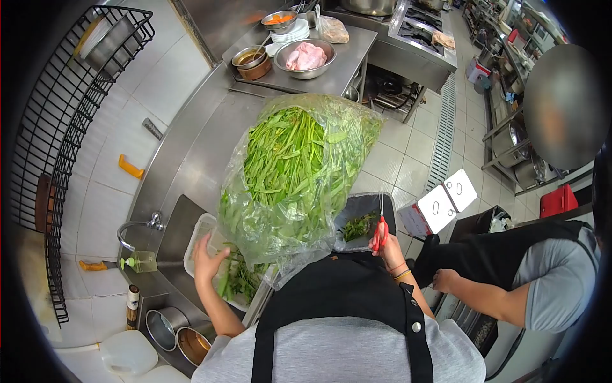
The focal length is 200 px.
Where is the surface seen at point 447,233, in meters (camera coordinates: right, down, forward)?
(1.082, 0.328, 1.248)

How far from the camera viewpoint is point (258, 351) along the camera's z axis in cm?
17.6

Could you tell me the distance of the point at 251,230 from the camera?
1.634 feet

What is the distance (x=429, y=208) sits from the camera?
40.07 inches

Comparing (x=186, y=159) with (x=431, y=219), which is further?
(x=431, y=219)

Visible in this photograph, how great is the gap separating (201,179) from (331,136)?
50.7 cm

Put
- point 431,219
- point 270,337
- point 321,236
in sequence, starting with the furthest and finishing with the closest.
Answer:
point 431,219
point 321,236
point 270,337

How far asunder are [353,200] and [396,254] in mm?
550

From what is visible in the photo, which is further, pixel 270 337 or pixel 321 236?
pixel 321 236

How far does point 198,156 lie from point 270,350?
74.0cm

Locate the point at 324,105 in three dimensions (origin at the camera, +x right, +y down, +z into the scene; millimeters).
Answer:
(40, -237, 506)

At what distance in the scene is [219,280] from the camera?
2.127 ft

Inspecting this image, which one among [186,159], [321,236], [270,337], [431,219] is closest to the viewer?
[270,337]

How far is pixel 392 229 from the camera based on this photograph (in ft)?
2.888

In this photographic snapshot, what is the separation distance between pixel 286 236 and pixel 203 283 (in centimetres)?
25.1

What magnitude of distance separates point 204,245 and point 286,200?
23.7 centimetres

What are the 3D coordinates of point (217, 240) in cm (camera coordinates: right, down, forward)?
(-44.2, 23.0, 84.4)

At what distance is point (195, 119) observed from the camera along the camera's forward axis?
66.6 centimetres

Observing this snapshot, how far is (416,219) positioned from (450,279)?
682 millimetres

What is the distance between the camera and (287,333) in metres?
0.205

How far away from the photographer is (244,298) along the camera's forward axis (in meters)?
0.731

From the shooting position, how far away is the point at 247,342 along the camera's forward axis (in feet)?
0.664
